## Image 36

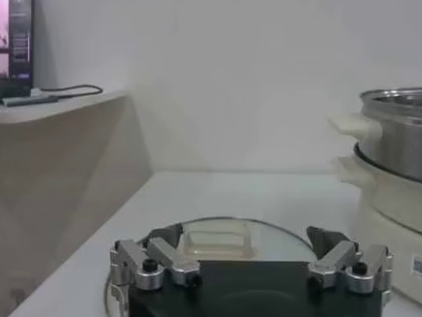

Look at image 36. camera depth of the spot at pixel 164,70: 77.8 cm
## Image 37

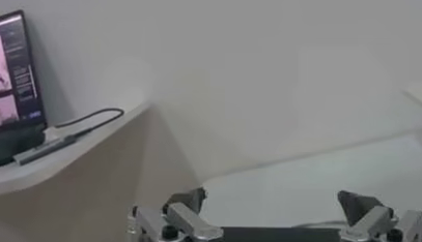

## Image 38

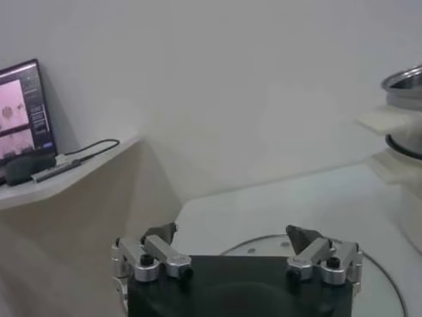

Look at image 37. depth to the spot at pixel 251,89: 70.6 cm
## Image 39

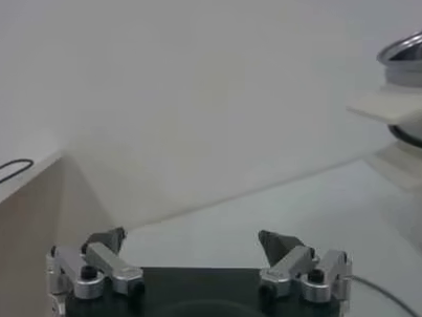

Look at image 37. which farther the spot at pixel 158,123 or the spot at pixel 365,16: the spot at pixel 158,123
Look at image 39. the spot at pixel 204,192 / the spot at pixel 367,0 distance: 44.0 cm
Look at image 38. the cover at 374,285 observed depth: 33.4 cm
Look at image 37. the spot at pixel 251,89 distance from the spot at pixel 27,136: 40.4 cm
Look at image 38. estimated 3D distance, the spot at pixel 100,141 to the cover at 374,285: 65.4 cm
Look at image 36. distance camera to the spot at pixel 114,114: 83.8 cm
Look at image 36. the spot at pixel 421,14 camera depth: 62.0 cm
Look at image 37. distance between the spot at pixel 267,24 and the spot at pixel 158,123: 32.5 cm
